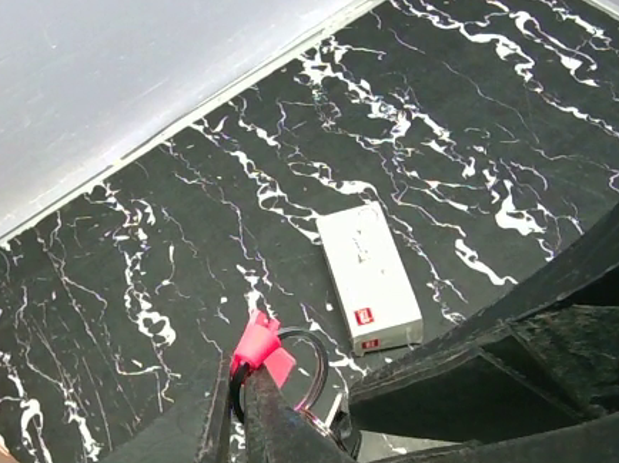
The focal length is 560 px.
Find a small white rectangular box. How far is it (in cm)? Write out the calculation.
Position in the image: (377, 298)
Endpoints: (350, 209), (391, 347)
Size in pixels = sqrt((391 - 350)^2 + (347 - 209)^2) = 144 px
Real size ≈ 11.6 cm
Depth = focal length * real size / size in pixels = 560 * 11.6 / 144 = 45.1 cm
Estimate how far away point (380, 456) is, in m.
0.40
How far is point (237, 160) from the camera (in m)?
0.55
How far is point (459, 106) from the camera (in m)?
0.53
